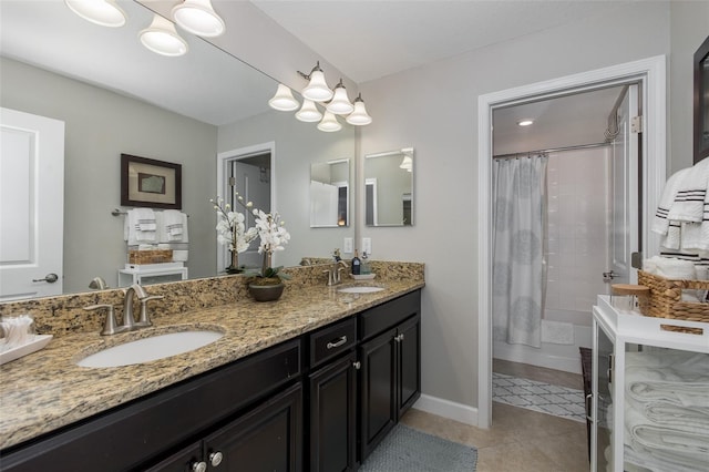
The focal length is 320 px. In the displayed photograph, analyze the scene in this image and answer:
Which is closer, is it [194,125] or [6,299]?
[6,299]

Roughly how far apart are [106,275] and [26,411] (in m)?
0.66

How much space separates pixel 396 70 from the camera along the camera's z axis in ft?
7.62

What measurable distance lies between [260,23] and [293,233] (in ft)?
3.85

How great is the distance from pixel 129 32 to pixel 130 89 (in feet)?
0.66

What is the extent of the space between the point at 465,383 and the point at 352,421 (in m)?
1.00

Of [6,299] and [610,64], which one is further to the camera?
[610,64]

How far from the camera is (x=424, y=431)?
1.99m

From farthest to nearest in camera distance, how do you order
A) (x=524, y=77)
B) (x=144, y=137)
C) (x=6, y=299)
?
(x=524, y=77) → (x=144, y=137) → (x=6, y=299)

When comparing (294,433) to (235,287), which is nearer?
(294,433)

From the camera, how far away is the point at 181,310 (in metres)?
1.32

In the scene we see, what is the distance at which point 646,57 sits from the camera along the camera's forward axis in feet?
5.29

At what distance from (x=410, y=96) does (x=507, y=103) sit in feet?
2.16

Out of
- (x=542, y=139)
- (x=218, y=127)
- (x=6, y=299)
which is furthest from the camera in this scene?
(x=542, y=139)

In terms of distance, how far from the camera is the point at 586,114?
2631mm

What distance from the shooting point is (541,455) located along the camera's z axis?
177cm

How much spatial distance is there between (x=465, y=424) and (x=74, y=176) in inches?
94.7

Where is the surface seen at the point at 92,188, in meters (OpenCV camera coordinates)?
(-0.91, -0.16, 1.11)

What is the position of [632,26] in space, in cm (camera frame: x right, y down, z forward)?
(143, -108, 164)

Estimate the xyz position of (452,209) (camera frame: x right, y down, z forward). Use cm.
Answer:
(66, -18, 214)

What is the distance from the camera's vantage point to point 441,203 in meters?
2.18

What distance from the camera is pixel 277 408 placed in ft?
3.45

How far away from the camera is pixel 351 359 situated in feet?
4.79
